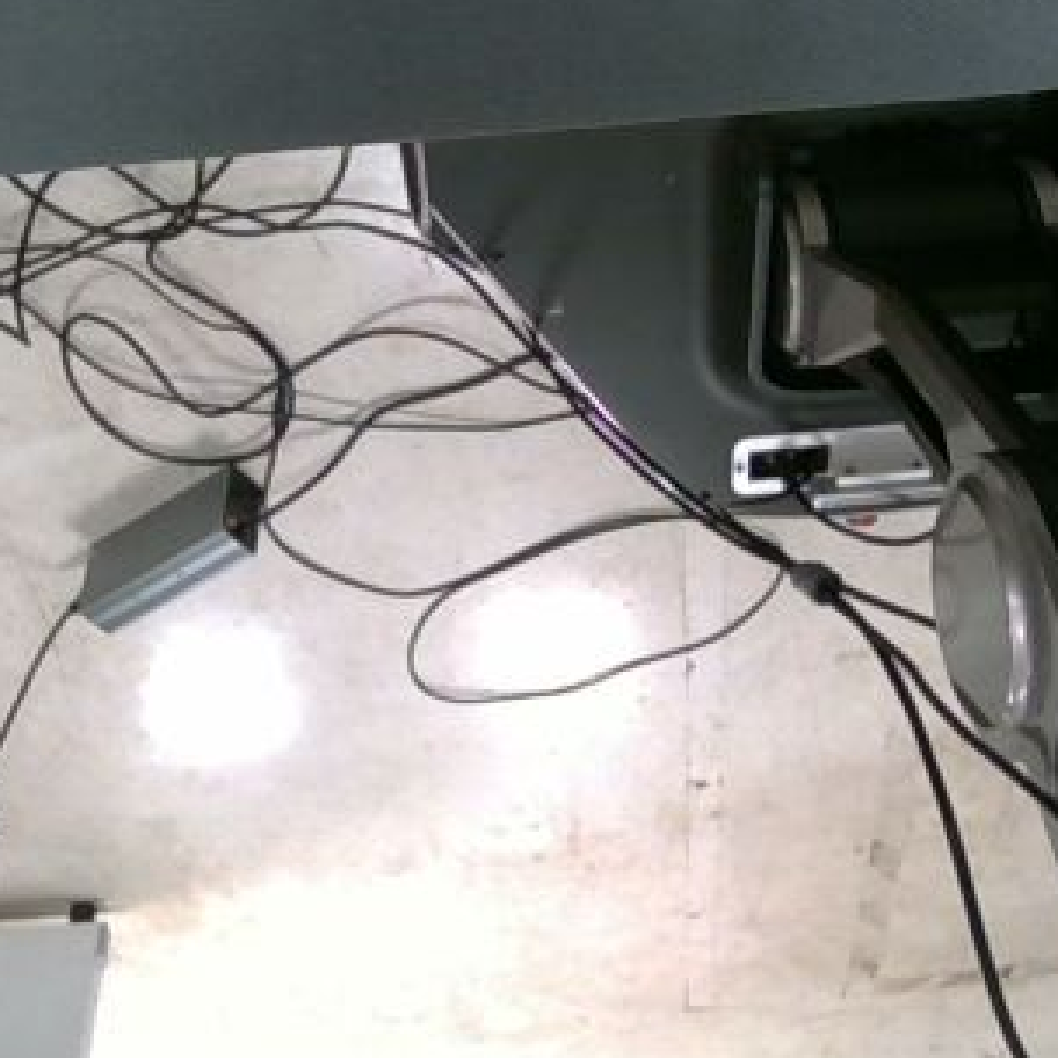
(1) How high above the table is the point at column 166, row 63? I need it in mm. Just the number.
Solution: 0
